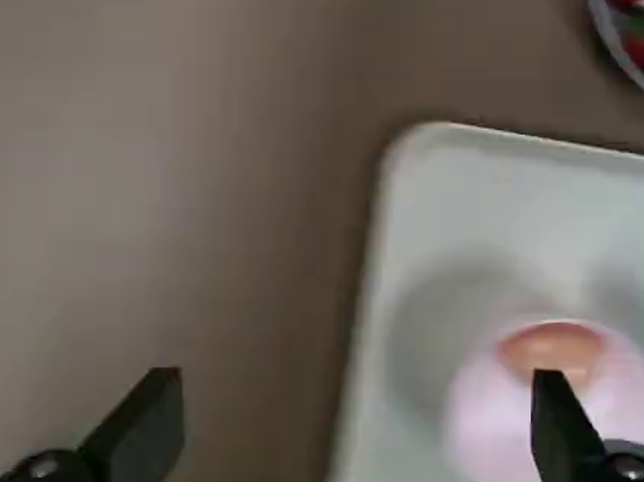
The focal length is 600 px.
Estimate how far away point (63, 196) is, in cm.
33.6
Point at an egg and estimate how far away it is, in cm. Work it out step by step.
Pixel: (556, 349)
Endpoints: (497, 349), (603, 355)
Apparent size = sqrt((603 - 497)^2 + (355 - 349)^2) = 106 px
Real size: about 6.3 cm
Distance from the camera = focal length * real size / apparent size = 600 * 6.3 / 106 = 35.7 cm
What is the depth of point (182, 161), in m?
0.338
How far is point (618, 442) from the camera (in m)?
0.353
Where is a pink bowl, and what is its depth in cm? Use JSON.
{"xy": [513, 421], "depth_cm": 36.0}
